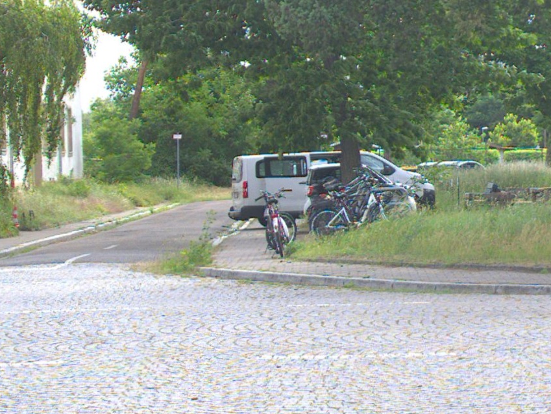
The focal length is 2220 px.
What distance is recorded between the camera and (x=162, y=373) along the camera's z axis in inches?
637

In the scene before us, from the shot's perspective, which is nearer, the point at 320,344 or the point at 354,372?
the point at 354,372

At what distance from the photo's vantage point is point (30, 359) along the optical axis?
17.6 meters

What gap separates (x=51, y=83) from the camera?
59959mm

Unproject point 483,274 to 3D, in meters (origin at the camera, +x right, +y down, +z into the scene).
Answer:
(2.64, 0.85, 28.11)

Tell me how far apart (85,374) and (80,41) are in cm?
4123

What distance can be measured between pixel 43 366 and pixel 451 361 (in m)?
3.11

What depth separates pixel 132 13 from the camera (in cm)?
4725

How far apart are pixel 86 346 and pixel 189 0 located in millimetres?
31902

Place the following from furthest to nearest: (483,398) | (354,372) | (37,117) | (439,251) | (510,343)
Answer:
(37,117)
(439,251)
(510,343)
(354,372)
(483,398)

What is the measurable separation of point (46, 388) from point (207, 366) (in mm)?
1644

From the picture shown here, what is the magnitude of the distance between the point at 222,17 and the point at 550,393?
32617 mm

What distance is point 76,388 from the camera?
15.4m

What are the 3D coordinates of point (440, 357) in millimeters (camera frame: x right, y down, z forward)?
(1264, 1138, 16966)

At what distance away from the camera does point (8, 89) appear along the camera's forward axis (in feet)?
188

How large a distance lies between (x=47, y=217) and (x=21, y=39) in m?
4.54

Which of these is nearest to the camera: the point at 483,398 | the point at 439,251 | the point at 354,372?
the point at 483,398

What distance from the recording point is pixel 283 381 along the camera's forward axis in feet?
51.0

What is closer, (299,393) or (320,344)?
(299,393)

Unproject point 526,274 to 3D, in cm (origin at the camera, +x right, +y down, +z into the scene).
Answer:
(315, 84, 2775)

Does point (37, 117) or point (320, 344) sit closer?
point (320, 344)

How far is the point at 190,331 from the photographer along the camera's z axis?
1990 centimetres

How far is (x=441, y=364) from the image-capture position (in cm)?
1647
